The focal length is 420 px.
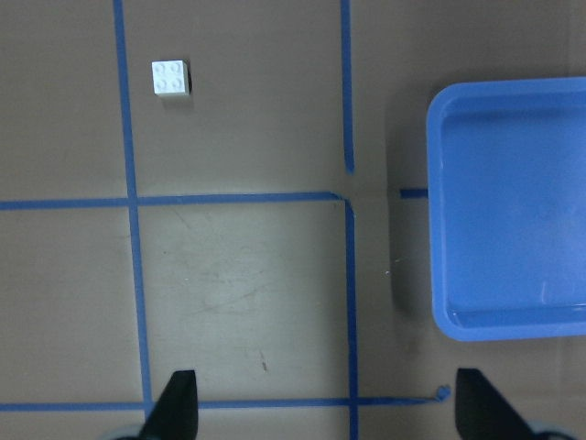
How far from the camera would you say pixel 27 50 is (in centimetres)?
40.1

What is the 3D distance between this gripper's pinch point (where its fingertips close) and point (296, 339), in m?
0.277

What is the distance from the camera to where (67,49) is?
401 millimetres

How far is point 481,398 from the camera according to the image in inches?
4.94

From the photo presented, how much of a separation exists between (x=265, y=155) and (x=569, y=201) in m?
0.297

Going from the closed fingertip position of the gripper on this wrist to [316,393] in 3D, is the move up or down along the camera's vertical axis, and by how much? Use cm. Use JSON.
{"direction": "down", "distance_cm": 12.1}

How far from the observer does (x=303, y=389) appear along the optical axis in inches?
17.14

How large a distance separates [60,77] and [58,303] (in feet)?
0.731

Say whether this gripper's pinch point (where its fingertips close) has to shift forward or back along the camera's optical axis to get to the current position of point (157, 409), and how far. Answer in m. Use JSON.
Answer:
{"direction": "back", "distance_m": 0.042}

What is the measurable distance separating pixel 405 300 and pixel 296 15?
294mm

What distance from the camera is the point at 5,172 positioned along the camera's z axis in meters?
0.413

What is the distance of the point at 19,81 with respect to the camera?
404 mm

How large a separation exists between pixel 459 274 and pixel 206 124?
28.7 cm

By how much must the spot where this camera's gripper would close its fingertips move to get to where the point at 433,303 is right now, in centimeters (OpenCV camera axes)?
(11.2, 1.8, 22.5)

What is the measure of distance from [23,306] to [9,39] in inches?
10.26

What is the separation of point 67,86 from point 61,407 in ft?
1.069

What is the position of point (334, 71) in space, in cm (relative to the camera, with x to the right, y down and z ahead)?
(3.6, -14.0, 40.1)

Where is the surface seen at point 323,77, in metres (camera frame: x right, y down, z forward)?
(0.025, -0.135, 0.402)

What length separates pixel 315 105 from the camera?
405mm

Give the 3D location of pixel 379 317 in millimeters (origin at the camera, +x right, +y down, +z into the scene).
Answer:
(83, 99, 426)

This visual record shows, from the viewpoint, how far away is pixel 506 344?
42.7 cm

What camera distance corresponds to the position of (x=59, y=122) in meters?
0.408
